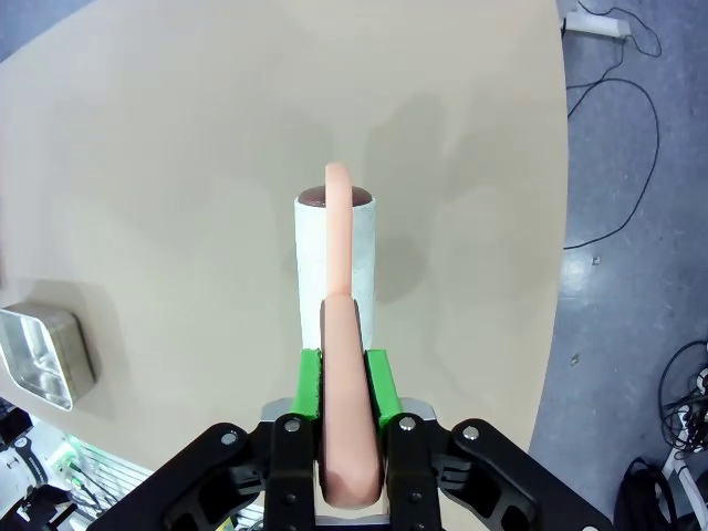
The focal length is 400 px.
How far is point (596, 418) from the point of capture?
3.866ft

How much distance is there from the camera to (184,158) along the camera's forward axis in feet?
1.07

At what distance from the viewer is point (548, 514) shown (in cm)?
7.0

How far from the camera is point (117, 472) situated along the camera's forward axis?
74.0cm

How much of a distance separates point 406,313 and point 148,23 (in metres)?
0.36

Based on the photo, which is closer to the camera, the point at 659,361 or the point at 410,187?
the point at 410,187

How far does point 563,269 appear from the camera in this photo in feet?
3.55

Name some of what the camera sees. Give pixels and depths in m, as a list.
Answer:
- roll (315, 254): 0.200 m

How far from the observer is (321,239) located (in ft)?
0.63

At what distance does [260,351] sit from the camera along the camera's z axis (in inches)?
14.17

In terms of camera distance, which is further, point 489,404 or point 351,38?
point 489,404

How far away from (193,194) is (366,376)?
0.885 feet

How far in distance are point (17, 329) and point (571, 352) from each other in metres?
1.40

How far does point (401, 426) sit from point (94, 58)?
1.481 ft

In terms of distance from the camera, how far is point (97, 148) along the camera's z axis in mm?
345

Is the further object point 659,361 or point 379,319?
point 659,361

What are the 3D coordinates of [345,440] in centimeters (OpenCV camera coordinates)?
(-0.3, 4.7, 10.6)

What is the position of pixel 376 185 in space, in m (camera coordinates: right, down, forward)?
(0.016, -0.066, 0.296)
